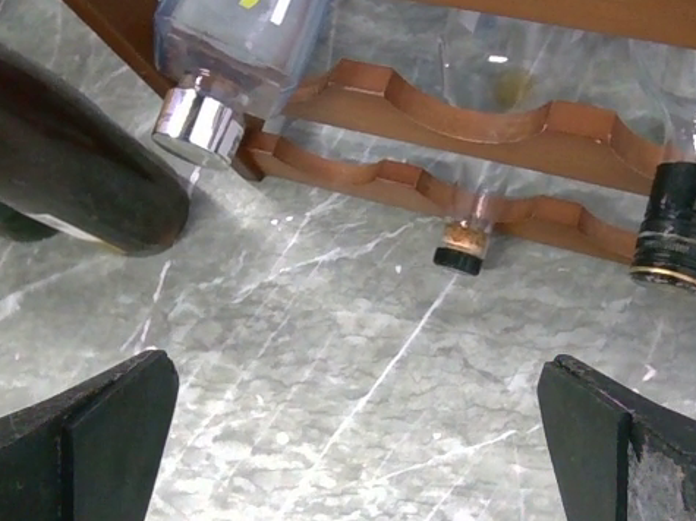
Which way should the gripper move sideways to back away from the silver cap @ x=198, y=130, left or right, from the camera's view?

right

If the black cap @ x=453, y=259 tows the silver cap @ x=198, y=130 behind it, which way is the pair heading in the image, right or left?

right

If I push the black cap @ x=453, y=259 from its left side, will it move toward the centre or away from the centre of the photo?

away from the centre

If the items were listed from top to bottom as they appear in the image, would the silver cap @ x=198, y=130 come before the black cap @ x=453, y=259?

yes

